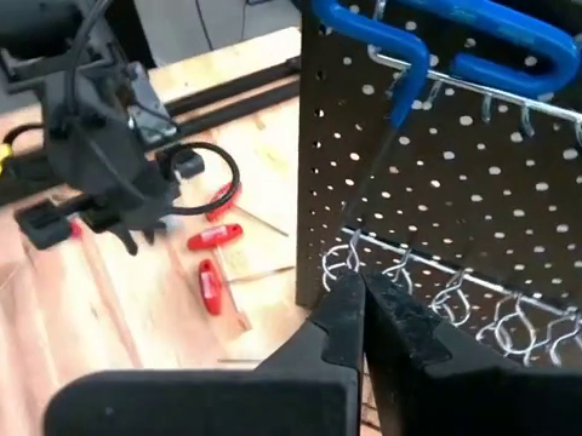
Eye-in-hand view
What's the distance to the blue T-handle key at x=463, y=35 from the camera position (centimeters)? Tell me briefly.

Along the camera's viewing axis, the blue T-handle key at x=463, y=35 is 14.8 centimeters out.

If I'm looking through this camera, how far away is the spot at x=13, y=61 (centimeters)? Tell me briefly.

The spot at x=13, y=61 is at a depth of 30.9 centimeters.

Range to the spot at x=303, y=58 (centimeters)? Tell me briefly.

From the lens, the spot at x=303, y=58 is about 19.7 centimeters away.

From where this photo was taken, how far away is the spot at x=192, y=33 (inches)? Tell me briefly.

The spot at x=192, y=33 appears at a camera distance of 81.0 inches.

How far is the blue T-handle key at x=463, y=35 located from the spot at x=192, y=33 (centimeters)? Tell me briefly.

Between the blue T-handle key at x=463, y=35 and the spot at x=192, y=33, the distance is 217.7 centimeters.

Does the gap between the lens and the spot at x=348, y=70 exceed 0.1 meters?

yes

